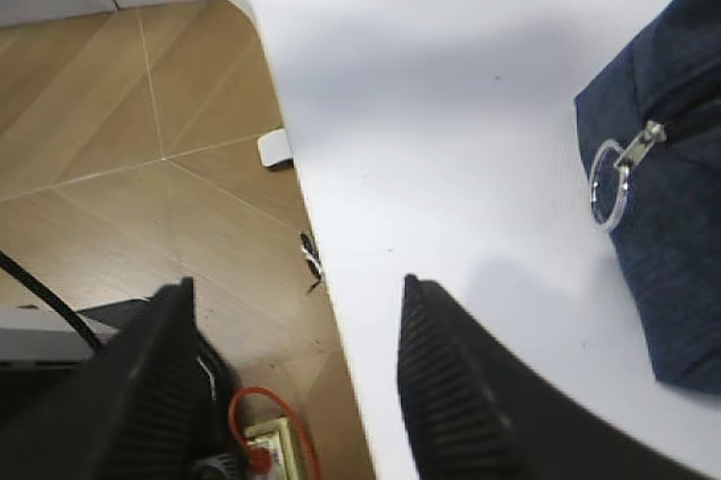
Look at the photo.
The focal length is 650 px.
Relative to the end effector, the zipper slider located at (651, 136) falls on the right.
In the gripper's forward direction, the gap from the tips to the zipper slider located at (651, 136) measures 0.097 metres.
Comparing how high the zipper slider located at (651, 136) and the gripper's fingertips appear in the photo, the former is higher.
